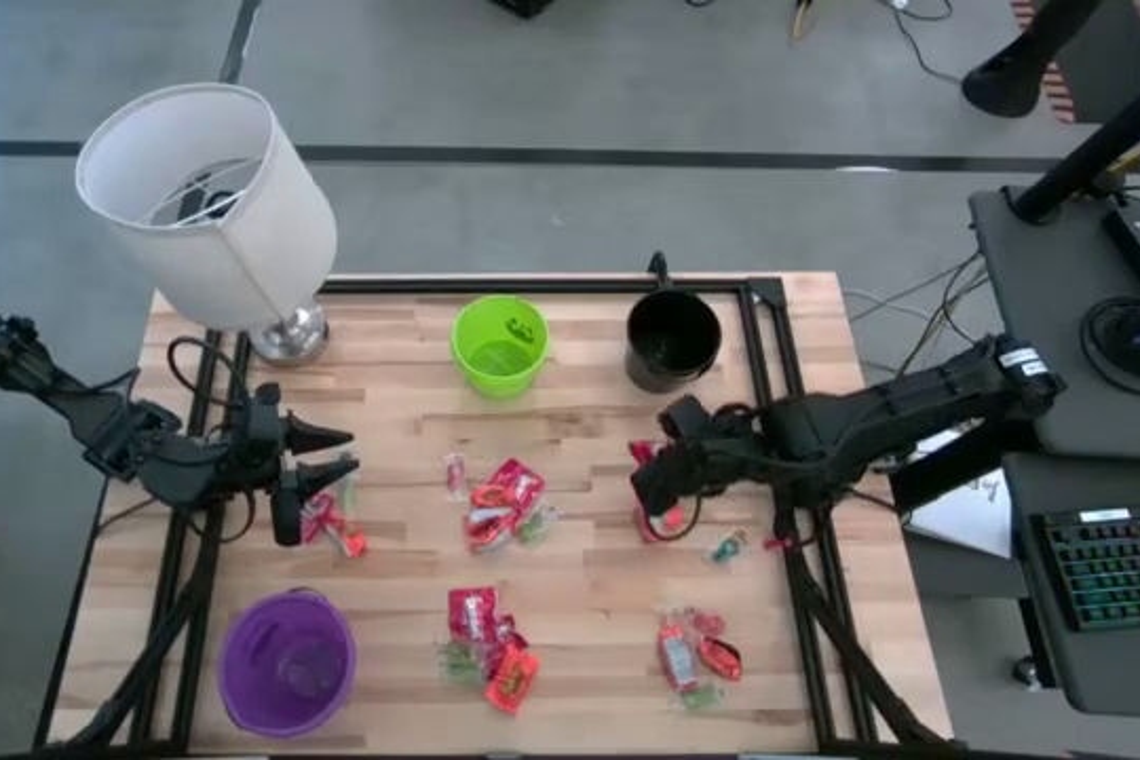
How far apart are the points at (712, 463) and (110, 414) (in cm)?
62.1
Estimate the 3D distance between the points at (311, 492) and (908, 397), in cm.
63.4
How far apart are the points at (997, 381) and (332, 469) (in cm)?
68.5
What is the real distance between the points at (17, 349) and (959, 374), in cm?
98.0
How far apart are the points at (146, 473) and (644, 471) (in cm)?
54.0
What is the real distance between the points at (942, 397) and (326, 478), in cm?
64.4
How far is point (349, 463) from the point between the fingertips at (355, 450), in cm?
2.4
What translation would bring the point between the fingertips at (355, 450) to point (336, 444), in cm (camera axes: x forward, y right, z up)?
0.8, -2.3, 0.6
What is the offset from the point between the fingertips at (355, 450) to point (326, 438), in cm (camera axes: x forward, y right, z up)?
-0.5, -3.3, 1.5
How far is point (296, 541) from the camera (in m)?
0.698
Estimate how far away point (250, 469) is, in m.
0.693
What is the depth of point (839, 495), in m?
0.900
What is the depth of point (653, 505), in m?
0.806
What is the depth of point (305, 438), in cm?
75.9
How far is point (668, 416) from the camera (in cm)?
81.6
